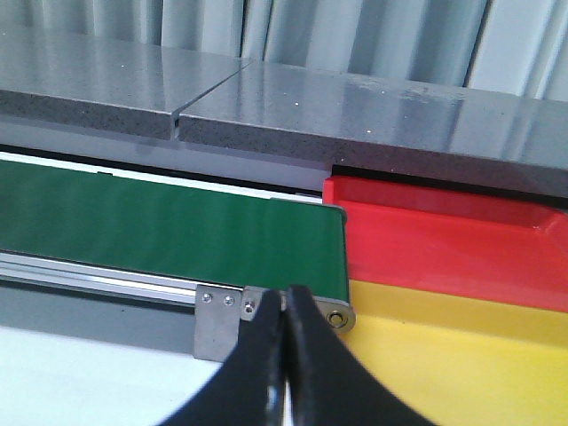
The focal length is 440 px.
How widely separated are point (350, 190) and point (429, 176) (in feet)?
0.34

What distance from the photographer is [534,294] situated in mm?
462

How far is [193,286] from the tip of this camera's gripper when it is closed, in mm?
206

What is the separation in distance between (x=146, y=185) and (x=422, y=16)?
92.7 centimetres

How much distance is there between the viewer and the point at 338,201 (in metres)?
0.61

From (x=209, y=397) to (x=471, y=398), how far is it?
1.058 feet

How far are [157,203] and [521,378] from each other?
1.119ft

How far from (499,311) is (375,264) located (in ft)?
0.42

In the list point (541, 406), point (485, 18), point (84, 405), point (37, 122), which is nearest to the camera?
point (84, 405)

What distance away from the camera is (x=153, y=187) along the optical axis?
0.44 meters

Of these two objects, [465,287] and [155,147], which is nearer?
[465,287]

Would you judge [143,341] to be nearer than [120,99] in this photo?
Yes

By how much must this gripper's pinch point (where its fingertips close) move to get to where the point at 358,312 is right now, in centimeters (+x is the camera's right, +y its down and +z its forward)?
(6.9, 6.9, 28.5)

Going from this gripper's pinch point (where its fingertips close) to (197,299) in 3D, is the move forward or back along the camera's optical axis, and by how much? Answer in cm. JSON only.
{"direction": "forward", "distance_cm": 19.6}

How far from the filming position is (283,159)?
609 mm

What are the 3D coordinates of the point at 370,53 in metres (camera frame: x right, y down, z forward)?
(0.236, -0.393, 1.159)

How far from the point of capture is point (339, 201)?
611mm

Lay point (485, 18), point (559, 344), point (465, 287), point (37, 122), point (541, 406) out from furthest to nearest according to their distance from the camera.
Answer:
1. point (485, 18)
2. point (37, 122)
3. point (465, 287)
4. point (559, 344)
5. point (541, 406)

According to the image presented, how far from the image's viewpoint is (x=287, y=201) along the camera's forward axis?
1.447 feet

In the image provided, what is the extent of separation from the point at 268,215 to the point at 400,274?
0.536 feet

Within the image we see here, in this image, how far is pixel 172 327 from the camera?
0.36 metres

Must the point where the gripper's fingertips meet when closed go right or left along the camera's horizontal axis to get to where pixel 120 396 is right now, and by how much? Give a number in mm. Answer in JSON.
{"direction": "left", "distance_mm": 112}

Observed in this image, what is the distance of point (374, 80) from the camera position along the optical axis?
1.05 m

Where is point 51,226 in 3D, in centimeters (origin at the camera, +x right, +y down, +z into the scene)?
(-18.3, 1.9, 35.1)

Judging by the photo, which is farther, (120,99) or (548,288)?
(120,99)

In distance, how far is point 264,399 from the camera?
2.61 inches

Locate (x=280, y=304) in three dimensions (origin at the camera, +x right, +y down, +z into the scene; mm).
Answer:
(0, 24, 101)
